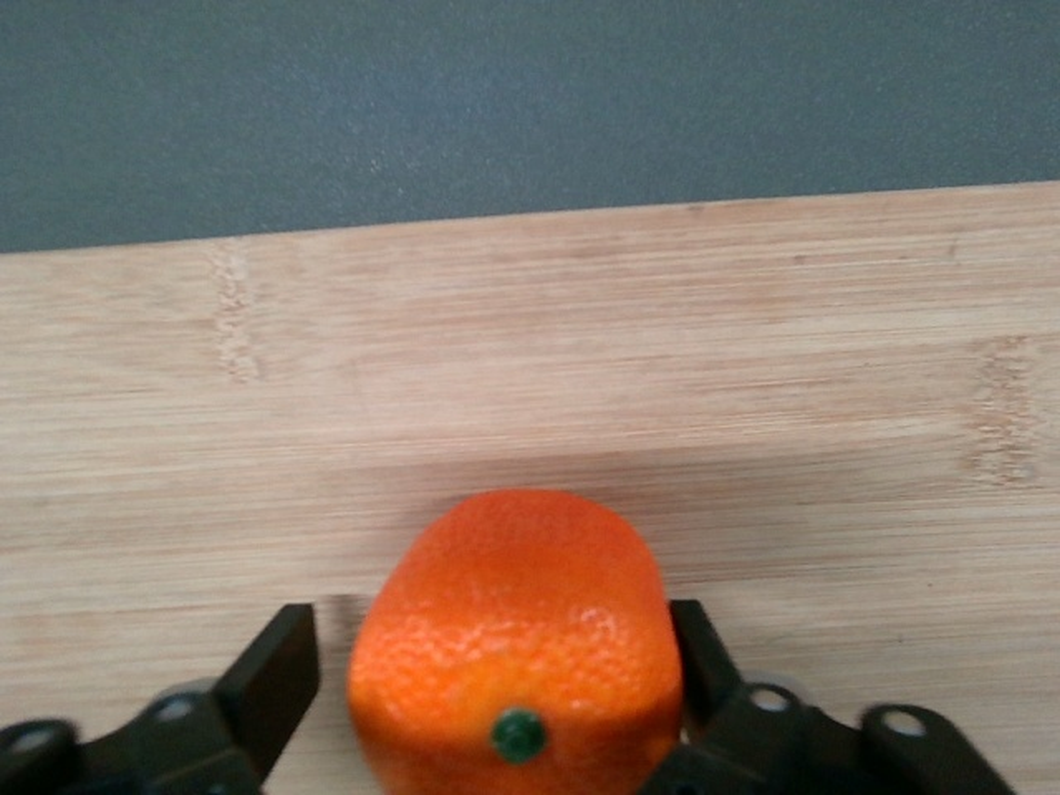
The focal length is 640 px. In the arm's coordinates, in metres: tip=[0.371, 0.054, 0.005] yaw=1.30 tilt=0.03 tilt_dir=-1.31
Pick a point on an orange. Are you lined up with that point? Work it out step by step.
Orange: at (517, 663)
Where the gripper would land: (494, 647)
Error right in the image ≈ 0.009 m
Error up in the image ≈ 0.025 m (as if seen from straight overhead; perspective puts the point's pixel below the landing spot)
Image right, in the arm's axes = (cos(yaw), sin(yaw)) = (cos(1.30), sin(1.30)) = (0.267, 0.964)
Image up, in the arm's axes = (-sin(yaw), cos(yaw)) = (-0.964, 0.267)
Move = error right · image right + error up · image up = 0.009 · (0.267, 0.964) + 0.025 · (-0.964, 0.267) = (-0.022, 0.015) m
New position = tip + move = (0.371, 0.054) + (-0.022, 0.015) = (0.349, 0.069) m
Distance to move = √((-0.022)² + 0.015²) = 0.027 m
Lined up (within 0.02 m)? 0.027 ≥ 0.02, so no
